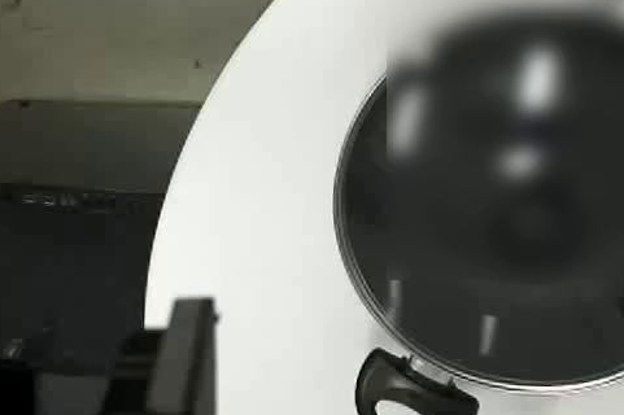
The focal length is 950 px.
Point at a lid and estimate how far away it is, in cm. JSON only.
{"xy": [542, 202], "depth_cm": 65.8}
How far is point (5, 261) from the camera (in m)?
1.149
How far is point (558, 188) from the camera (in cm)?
65.4
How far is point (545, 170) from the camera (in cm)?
65.4
